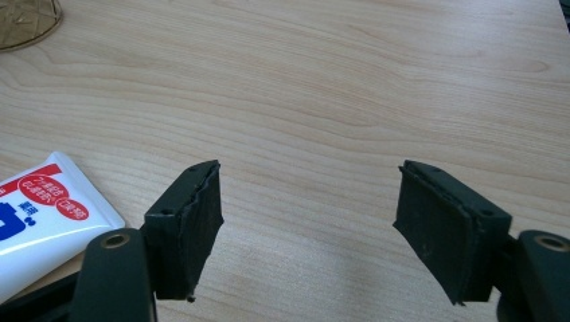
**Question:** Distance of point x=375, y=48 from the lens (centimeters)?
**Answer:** 21.0 centimeters.

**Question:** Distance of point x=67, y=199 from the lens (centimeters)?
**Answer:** 13.0 centimeters.

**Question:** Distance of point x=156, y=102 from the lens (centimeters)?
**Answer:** 18.3 centimeters.

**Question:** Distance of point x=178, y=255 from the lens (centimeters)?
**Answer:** 6.6 centimeters.

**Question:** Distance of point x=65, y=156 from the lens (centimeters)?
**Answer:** 15.3 centimeters.

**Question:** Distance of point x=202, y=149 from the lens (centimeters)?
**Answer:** 16.3 centimeters.

